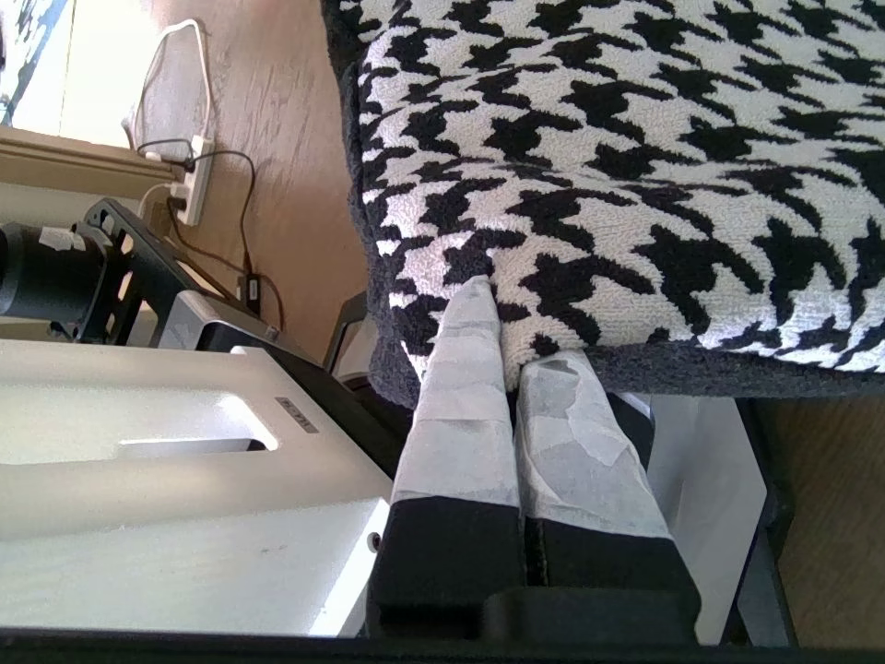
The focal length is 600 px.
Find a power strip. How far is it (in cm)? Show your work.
Location: (190, 190)
Edge pixels: (182, 223), (204, 136)
Span in pixels = √((204 − 182)² + (223 − 136)²) = 90 px
Physical span ≈ 22.5 cm
Depth = focal length × physical span / span in pixels = 600 × 22.5 / 90 = 150.0 cm
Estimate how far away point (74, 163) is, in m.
1.376
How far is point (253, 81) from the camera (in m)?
1.314
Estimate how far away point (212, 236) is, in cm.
147.2
